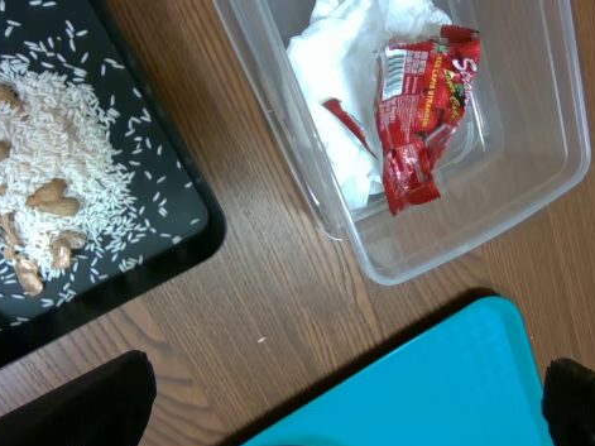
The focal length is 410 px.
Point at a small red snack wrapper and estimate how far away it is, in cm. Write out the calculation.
Position in the image: (428, 68)
Opposite edges: (418, 203), (431, 39)
Apparent span = √((431 - 418)² + (203 - 39)²) = 165 px
True span ≈ 11.2 cm
Depth = focal length · true span / apparent span = 410 · 11.2 / 165 = 27.8 cm
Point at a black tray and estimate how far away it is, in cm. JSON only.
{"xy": [22, 322], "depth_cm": 27.4}
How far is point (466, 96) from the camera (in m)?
0.284
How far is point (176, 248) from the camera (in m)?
0.299
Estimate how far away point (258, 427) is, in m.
0.358
